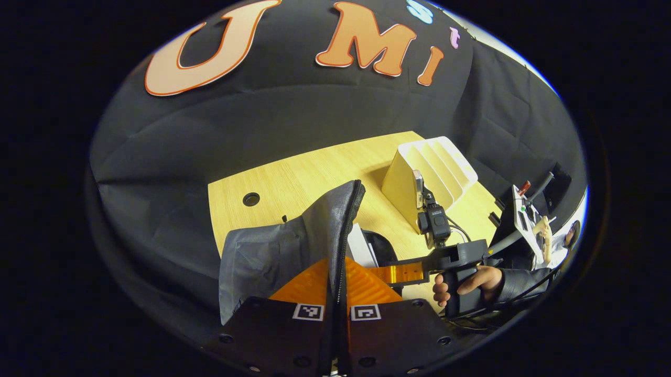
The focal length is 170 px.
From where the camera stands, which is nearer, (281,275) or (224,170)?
(281,275)

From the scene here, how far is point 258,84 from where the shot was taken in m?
0.31

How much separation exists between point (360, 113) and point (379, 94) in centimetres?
12.2

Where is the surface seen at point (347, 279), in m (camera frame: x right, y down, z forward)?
(0.009, 0.068, 0.102)

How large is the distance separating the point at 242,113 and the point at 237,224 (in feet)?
1.18

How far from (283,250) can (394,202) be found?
1.249ft

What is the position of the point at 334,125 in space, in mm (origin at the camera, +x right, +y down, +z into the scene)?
(2, -296, 605)

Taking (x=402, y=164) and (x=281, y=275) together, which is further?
(x=402, y=164)

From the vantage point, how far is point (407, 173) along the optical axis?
0.43 metres

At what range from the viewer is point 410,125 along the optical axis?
2.809 ft

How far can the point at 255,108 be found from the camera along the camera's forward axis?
0.37 m

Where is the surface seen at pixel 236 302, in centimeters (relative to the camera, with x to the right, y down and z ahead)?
(-21.7, 27.6, 24.4)

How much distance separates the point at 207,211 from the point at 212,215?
0.18m

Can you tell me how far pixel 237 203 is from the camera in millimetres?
465

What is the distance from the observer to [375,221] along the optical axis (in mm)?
487

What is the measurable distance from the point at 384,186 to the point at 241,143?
50.1cm

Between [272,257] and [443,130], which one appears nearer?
[272,257]

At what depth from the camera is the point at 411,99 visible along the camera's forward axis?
63.8 cm

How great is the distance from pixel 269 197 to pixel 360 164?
37.8 centimetres

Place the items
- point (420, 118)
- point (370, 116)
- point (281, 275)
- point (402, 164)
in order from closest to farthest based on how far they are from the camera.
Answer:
1. point (281, 275)
2. point (402, 164)
3. point (370, 116)
4. point (420, 118)

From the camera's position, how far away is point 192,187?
0.45 metres

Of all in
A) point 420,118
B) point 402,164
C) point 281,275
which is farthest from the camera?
point 420,118

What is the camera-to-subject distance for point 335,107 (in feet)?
1.71
